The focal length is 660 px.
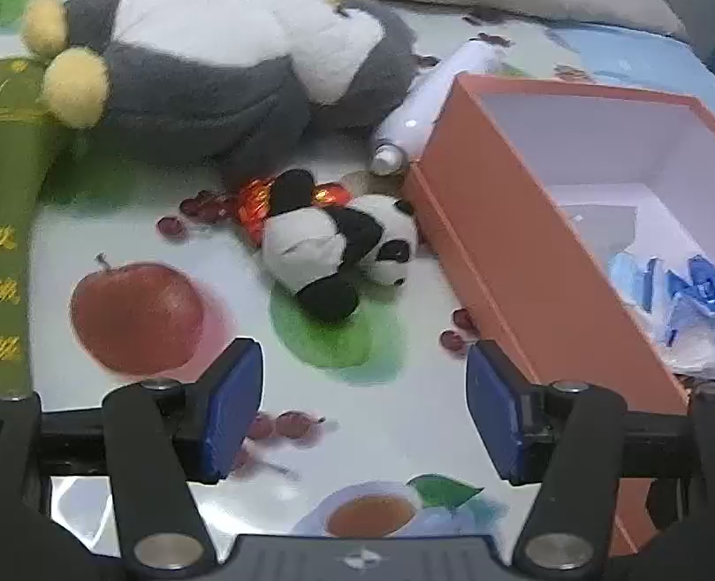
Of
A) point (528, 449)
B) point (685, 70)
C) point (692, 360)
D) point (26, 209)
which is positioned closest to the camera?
point (528, 449)

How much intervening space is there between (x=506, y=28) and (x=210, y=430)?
824 millimetres

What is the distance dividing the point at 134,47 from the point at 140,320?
0.18m

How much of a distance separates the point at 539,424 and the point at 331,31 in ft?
1.44

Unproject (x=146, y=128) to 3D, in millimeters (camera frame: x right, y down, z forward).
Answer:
(-137, -102, 403)

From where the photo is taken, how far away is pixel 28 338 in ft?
1.11

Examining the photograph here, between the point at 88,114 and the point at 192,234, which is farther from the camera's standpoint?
the point at 192,234

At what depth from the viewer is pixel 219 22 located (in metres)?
0.45

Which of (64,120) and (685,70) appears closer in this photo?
(64,120)

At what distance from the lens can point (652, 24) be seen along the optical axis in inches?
39.60

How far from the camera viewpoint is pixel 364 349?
434mm

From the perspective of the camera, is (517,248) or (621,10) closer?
(517,248)

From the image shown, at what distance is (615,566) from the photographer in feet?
0.20

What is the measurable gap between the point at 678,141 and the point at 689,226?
0.09 meters

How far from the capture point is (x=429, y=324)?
1.530ft

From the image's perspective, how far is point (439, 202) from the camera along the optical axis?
0.50 meters

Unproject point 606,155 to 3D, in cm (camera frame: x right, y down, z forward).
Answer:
(24.4, -12.8, 60.7)

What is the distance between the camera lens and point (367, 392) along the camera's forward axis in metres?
0.41

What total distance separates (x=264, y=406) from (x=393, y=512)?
0.10 meters

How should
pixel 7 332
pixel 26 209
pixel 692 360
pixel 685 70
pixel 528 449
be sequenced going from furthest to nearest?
pixel 685 70, pixel 692 360, pixel 26 209, pixel 7 332, pixel 528 449

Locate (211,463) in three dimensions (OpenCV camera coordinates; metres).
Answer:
(-0.024, 0.029, 0.106)

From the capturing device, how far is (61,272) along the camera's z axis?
397 millimetres

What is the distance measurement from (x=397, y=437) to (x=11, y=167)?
0.984 ft
